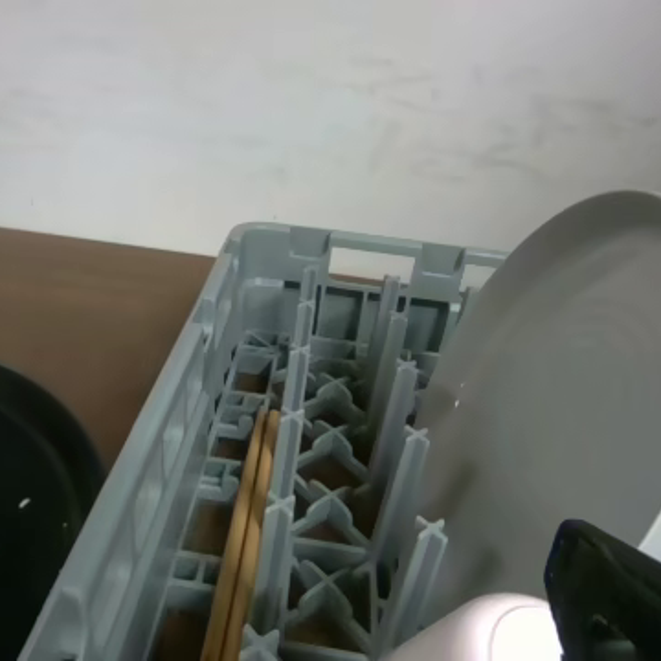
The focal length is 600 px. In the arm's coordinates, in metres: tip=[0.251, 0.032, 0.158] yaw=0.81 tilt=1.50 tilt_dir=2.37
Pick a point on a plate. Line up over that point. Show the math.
Plate: pixel (586, 384)
Going straight down, the gripper lands: below the picture
Offset right in the picture ≈ 0.141 m
Offset up in the picture ≈ 0.135 m
Picture right, in the arm's axes = (cos(yaw), sin(yaw)) = (cos(0.81), sin(0.81)) = (0.689, 0.724)
Picture up, in the arm's axes = (-sin(yaw), cos(yaw)) = (-0.724, 0.689)
Move = offset right × picture right + offset up × picture up = 0.141 × (0.689, 0.724) + 0.135 × (-0.724, 0.689) = (-0.001, 0.195) m
New position = tip + move = (0.251, 0.032) + (-0.001, 0.195) = (0.250, 0.227) m
Distance to move = √((-0.001)² + 0.195²) = 0.195 m
Lined up to begin with (within 0.02 m)? 0.195 ≥ 0.02, so no
